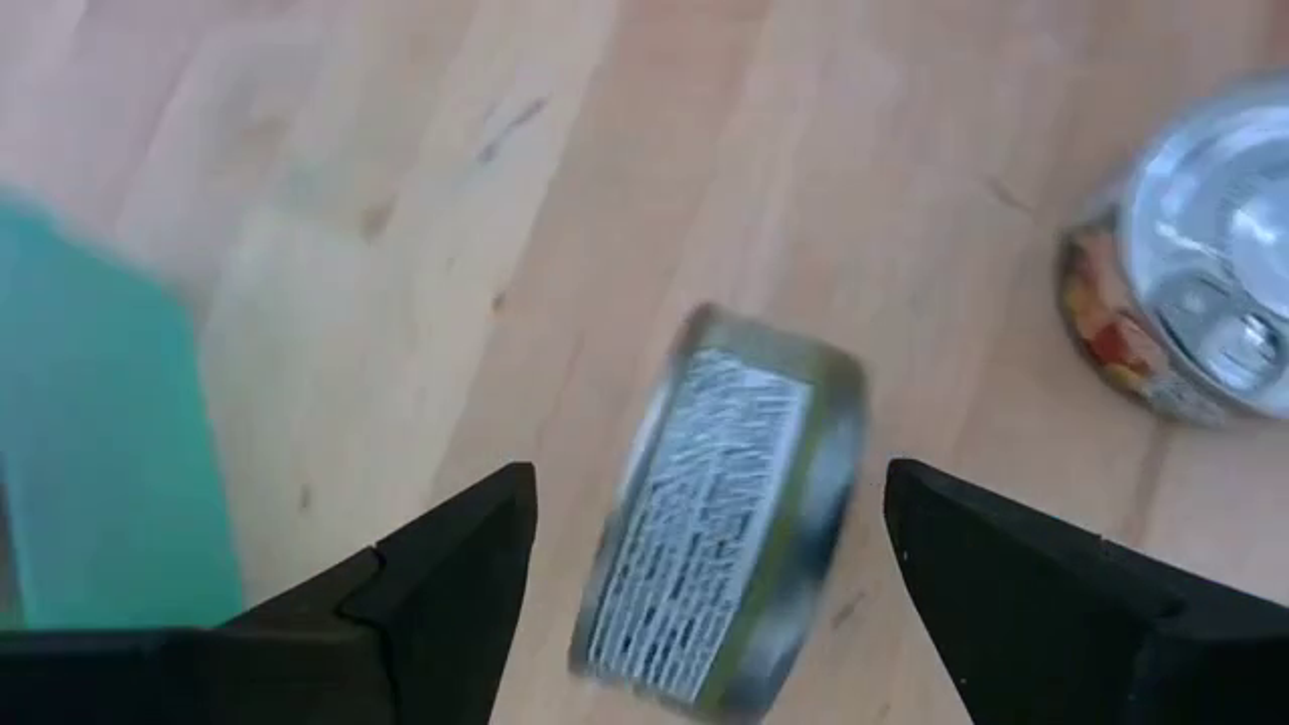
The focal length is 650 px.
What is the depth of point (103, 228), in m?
0.214
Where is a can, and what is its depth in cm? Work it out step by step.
Pixel: (1175, 248)
Edge pixels: (1173, 123), (1173, 417)
Size in pixels = 417 − 123 = 294 px
True size ≈ 7.3 cm
Depth = focal length × true size / size in pixels = 650 × 7.3 / 294 = 16.1 cm
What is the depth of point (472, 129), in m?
0.207
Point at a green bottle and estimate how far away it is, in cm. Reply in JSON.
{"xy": [117, 536], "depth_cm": 16.0}
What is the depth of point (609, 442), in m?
0.190
